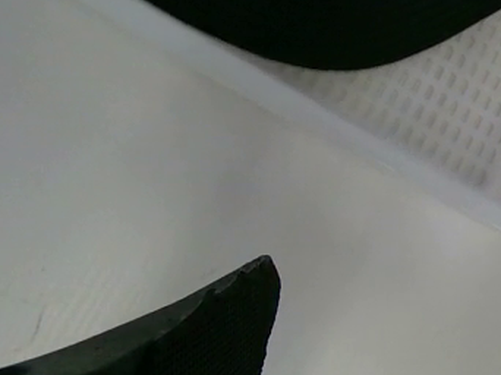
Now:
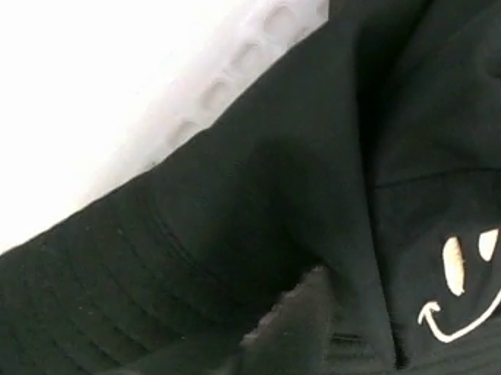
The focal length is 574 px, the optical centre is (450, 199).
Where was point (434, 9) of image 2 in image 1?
out of view
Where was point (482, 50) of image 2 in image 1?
out of view
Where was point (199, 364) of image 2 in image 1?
on the gripper
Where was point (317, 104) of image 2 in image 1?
out of view
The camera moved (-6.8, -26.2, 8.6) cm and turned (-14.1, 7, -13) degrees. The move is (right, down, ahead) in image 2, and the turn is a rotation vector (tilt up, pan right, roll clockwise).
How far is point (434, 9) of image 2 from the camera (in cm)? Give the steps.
In image 1: out of view, so can't triangulate
Estimated depth ≈ 13.8 cm
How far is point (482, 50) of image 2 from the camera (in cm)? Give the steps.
In image 1: out of view, so can't triangulate
Estimated depth ≈ 13.1 cm
